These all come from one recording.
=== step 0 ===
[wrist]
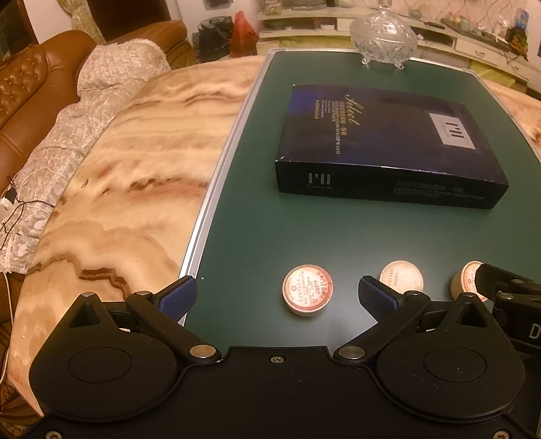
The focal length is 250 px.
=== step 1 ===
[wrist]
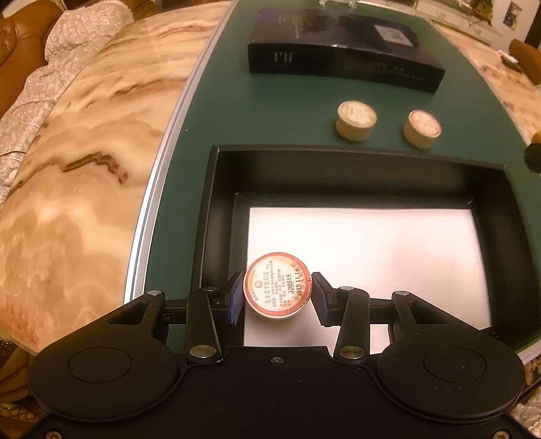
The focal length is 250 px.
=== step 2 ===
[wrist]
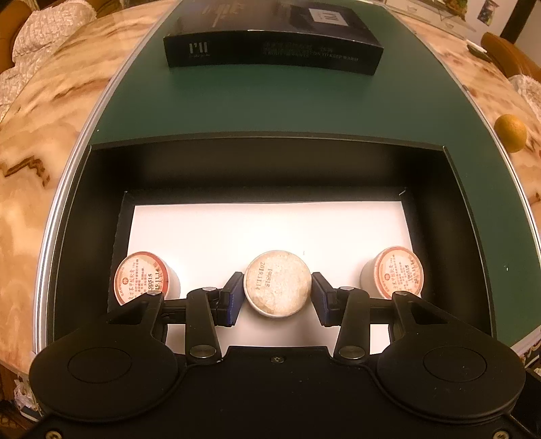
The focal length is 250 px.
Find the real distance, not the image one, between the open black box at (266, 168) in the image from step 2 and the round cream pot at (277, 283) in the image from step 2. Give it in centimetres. approximately 7.9 cm
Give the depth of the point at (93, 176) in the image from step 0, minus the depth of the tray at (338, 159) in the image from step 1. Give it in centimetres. 19.8 cm
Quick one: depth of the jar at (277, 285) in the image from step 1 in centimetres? approximately 13.6 cm
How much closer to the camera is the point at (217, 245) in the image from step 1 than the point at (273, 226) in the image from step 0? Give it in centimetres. 9.7 cm
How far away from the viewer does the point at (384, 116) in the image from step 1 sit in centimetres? approximately 26.0 cm
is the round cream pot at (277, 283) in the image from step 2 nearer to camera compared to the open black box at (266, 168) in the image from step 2 yep
